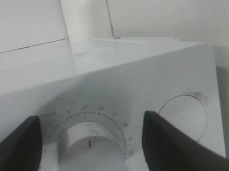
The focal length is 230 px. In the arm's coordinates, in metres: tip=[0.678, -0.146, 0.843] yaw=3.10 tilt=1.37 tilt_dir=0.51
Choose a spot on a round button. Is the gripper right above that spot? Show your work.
Round button: at (182, 116)
Going straight down, the gripper lands at: (86, 129)
Offset right in the picture: about 0.000 m
Offset up in the picture: about -0.013 m, after correcting for the viewing angle (in raw pixels, the point is above the landing spot)
Picture right, in the arm's axes = (cos(yaw), sin(yaw)) = (cos(3.10), sin(3.10)) = (-0.999, 0.042)
Picture up, in the arm's axes = (-sin(yaw), cos(yaw)) = (-0.042, -0.999)
Move = offset right * picture right + offset up * picture up = 0.000 * (-0.999, 0.042) + (-0.013) * (-0.042, -0.999) = (0.001, 0.013) m
Target = tip + move = (0.678, -0.146) + (0.001, 0.013) = (0.679, -0.133) m
Distance to move = sqrt(0.001^2 + 0.013^2) = 0.013 m
Lined up (within 0.02 m)? 0.013 < 0.02, so yes
